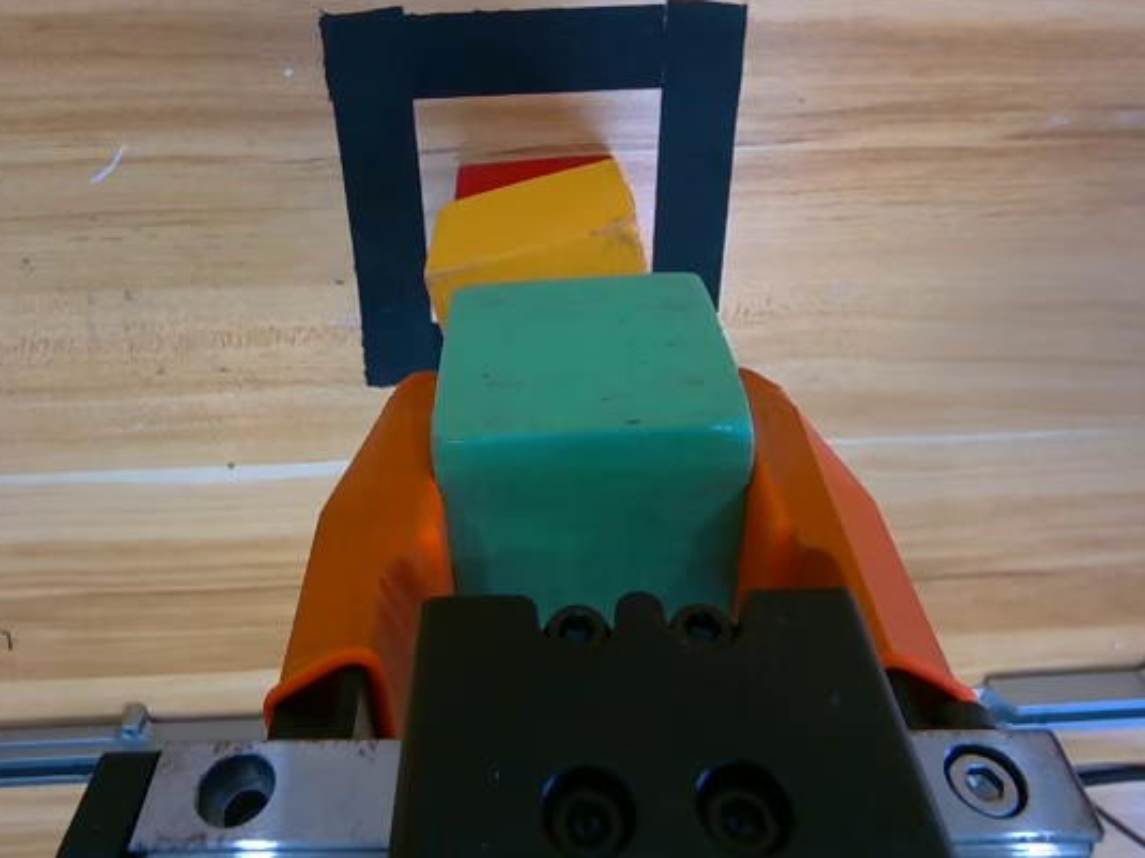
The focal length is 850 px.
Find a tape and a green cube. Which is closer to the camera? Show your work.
Tape: pixel (533, 46), depth ≈ 20.5 cm
Green cube: pixel (587, 422), depth ≈ 10.3 cm
Depths: 10.3 < 20.5
Closer: green cube
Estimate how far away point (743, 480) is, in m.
0.106
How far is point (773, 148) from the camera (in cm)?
22.0
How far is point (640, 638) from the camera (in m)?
0.073
